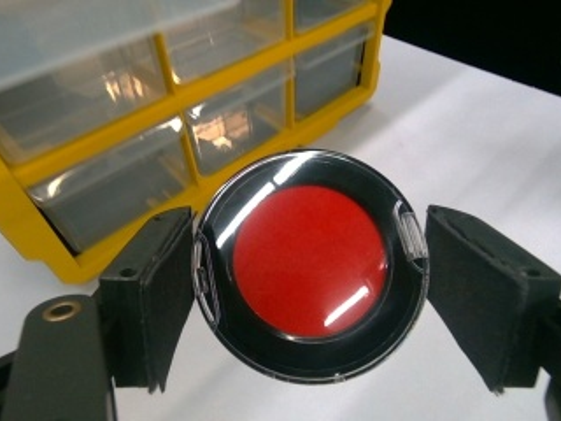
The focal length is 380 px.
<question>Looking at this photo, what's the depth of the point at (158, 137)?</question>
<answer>about 11.1 inches</answer>
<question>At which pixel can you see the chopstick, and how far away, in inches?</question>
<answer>not in the image</answer>
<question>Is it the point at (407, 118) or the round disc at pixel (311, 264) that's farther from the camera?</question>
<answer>the point at (407, 118)</answer>
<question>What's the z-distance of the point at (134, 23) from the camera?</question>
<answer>about 5.4 inches</answer>
